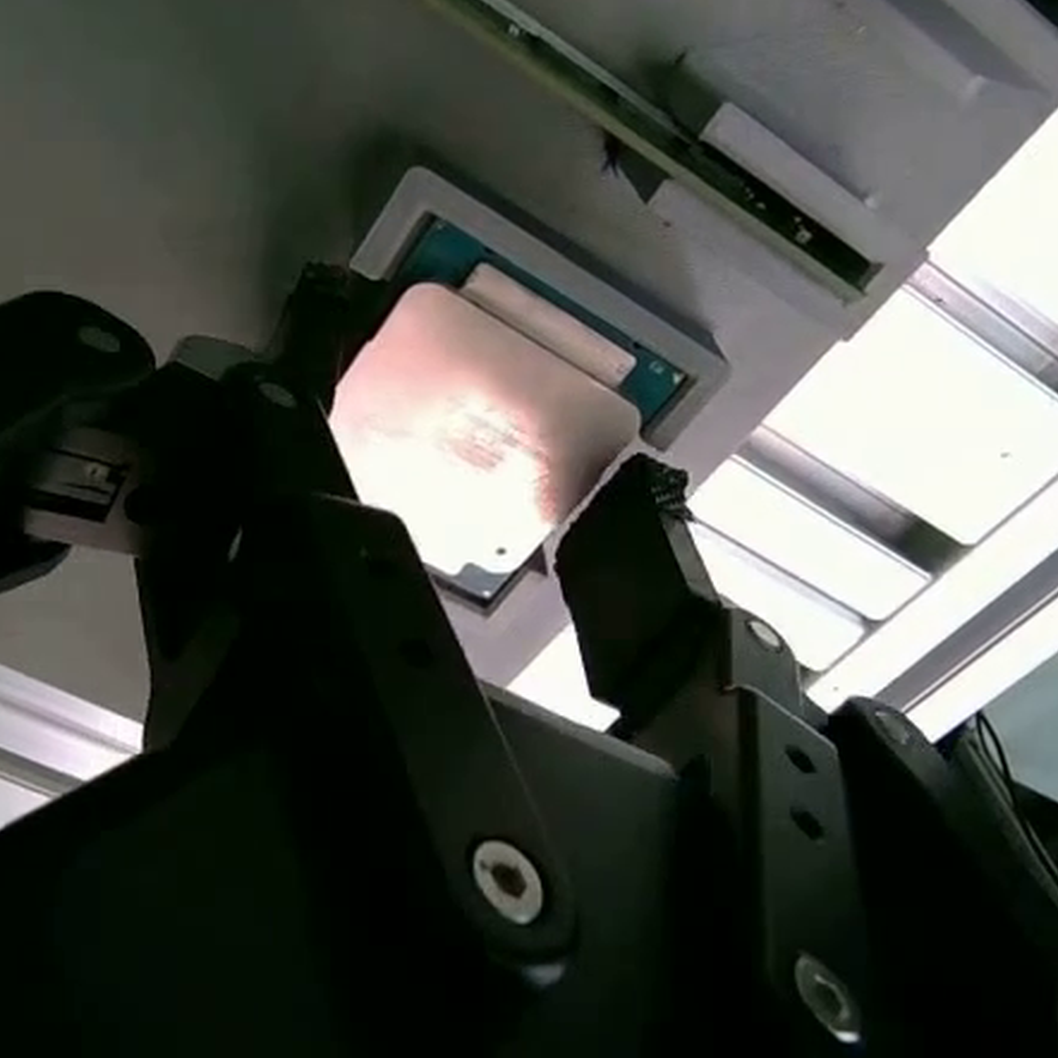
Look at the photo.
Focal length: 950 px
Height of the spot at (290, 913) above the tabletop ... 0.108 m.
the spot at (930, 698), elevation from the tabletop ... 0.000 m.
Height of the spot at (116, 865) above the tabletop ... 0.107 m.
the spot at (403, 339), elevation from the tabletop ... 0.017 m.
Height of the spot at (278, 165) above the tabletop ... 0.000 m.
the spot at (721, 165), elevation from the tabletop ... 0.021 m.
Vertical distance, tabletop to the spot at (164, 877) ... 0.107 m.
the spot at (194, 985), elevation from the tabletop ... 0.114 m.
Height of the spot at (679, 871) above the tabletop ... 0.097 m.
